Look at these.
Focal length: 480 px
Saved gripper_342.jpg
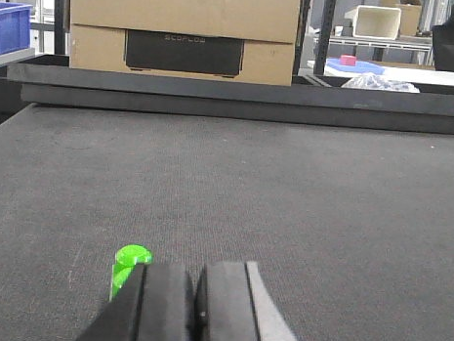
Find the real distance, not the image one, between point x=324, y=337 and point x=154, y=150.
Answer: The direct distance between point x=324, y=337 and point x=154, y=150 works out to 0.452m.
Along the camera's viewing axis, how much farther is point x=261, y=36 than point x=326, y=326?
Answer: Seen from the camera, point x=261, y=36 lies further off than point x=326, y=326 by about 0.583m.
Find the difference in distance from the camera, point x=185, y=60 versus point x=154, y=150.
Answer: How much farther point x=185, y=60 is than point x=154, y=150 from the camera: 0.210m.
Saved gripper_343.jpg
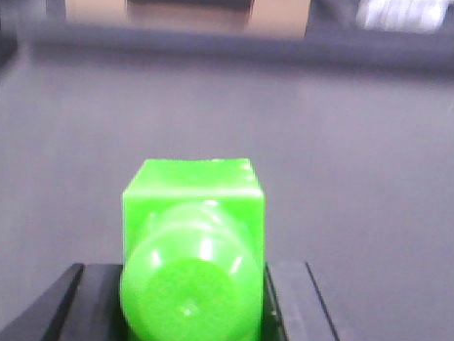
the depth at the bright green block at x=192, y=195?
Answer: By my estimate, the bright green block at x=192, y=195 is 0.102m from the camera.
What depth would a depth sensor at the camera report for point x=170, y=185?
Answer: The distance from the camera to point x=170, y=185 is 0.107m.
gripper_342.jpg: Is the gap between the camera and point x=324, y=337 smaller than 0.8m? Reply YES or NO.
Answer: YES.
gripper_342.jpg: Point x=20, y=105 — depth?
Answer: Point x=20, y=105 appears at a camera distance of 1.271m.
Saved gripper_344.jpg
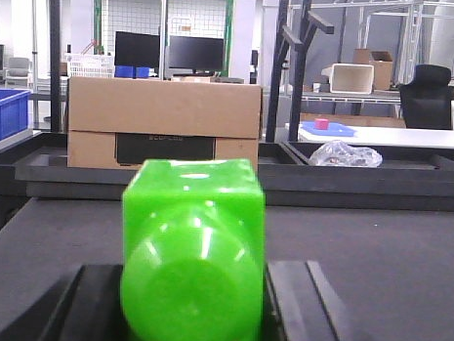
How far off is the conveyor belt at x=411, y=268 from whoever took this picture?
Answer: Measured from the camera, the conveyor belt at x=411, y=268 is 0.890m away.
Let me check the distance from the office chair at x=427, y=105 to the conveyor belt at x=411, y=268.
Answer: From the office chair at x=427, y=105 to the conveyor belt at x=411, y=268 it is 2.510m.
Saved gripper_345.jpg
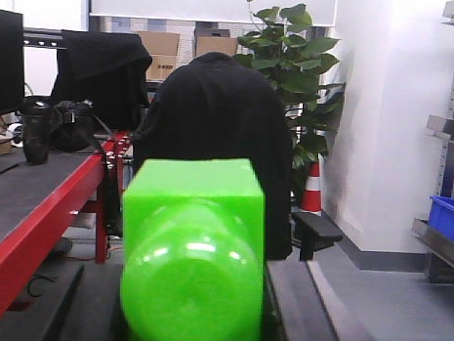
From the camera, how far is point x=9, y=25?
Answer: The image puts point x=9, y=25 at a depth of 1.411m.
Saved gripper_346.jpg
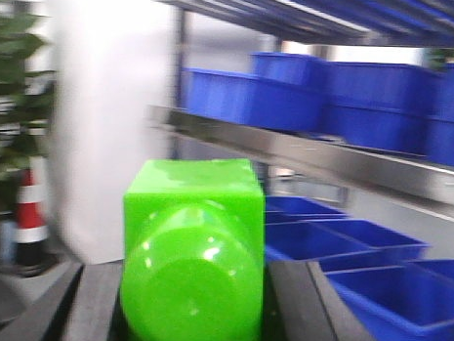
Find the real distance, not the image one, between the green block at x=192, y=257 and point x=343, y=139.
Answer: The 3D distance between the green block at x=192, y=257 and point x=343, y=139 comes to 1.912m.
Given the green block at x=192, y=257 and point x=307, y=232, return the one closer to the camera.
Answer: Out of the green block at x=192, y=257 and point x=307, y=232, closest to the camera is the green block at x=192, y=257.
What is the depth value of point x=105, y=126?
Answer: Looking through the camera, point x=105, y=126 is about 2.024m away.
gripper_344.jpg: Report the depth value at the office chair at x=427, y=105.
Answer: Relative to the camera, the office chair at x=427, y=105 sits at a depth of 3.150m.
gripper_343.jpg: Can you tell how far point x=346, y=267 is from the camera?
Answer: The z-distance from the camera to point x=346, y=267 is 0.492m.
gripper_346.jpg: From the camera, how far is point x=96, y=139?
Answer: The estimated depth of point x=96, y=139 from the camera is 2.013m.
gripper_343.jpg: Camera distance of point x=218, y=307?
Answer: The distance from the camera to point x=218, y=307 is 0.090m.
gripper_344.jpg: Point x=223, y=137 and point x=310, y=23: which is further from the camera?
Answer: For point x=223, y=137 versus point x=310, y=23, the deeper object is point x=310, y=23.
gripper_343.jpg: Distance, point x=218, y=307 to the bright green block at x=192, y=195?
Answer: From point x=218, y=307 to the bright green block at x=192, y=195 it is 0.024m.
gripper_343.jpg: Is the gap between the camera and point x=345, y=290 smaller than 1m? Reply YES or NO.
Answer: YES.
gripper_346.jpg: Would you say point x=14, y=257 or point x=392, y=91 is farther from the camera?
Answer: Between point x=14, y=257 and point x=392, y=91, the greater distance from the camera belongs to point x=14, y=257.
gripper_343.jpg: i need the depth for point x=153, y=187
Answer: The depth of point x=153, y=187 is 0.105m.
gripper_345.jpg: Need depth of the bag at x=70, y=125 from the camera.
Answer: The bag at x=70, y=125 has a depth from the camera of 1.653m.
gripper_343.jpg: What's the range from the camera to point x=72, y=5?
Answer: The distance from the camera to point x=72, y=5 is 0.864m.
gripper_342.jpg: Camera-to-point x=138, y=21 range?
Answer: Point x=138, y=21 appears at a camera distance of 0.924m.
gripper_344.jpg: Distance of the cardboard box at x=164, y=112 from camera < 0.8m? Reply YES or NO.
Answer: NO.
